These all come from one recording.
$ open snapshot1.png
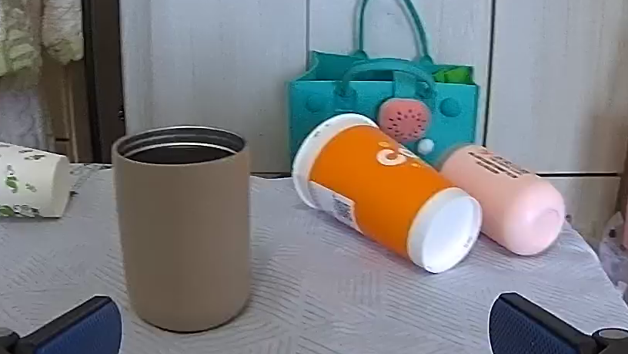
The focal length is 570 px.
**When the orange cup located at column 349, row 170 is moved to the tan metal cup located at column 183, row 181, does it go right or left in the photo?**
left

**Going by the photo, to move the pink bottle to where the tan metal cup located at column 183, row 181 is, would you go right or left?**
left

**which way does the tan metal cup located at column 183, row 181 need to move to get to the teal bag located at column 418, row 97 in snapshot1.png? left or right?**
right

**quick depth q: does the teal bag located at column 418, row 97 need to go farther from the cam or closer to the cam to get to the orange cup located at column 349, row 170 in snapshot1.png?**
closer

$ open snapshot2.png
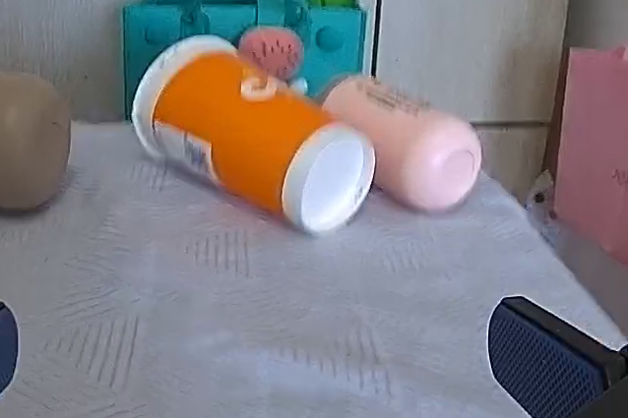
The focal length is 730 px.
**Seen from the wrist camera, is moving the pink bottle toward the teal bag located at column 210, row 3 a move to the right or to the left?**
left

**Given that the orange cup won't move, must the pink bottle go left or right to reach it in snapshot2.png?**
left

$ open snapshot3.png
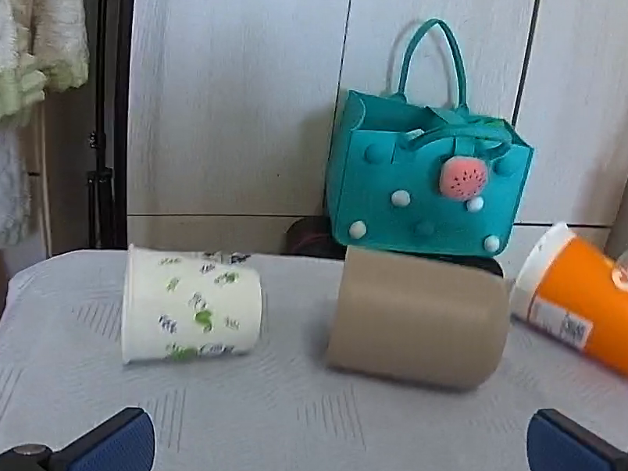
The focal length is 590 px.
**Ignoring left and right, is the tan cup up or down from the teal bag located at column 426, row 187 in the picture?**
down

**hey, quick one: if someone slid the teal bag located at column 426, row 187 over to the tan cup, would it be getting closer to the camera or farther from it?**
closer

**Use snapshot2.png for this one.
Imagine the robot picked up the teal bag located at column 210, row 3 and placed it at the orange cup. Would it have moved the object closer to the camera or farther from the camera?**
closer

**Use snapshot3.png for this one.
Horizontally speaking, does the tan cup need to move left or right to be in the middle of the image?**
left

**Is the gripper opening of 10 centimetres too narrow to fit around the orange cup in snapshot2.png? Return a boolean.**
false

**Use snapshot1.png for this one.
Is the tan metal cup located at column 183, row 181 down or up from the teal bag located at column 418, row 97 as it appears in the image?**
down

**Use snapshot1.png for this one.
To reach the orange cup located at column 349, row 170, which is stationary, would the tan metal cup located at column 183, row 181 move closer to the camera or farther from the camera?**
farther

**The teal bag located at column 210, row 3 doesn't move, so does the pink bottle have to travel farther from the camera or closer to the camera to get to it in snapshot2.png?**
farther

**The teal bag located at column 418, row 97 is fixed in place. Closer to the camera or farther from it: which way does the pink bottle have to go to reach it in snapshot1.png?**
farther

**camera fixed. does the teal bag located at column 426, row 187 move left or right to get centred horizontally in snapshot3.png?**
left

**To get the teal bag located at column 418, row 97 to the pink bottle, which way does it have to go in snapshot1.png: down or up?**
down

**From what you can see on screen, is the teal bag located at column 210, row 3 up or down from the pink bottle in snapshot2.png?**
up

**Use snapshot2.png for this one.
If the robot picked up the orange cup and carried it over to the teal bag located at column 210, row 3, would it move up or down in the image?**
up

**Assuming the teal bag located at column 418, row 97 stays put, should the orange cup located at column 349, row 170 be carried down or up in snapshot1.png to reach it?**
up

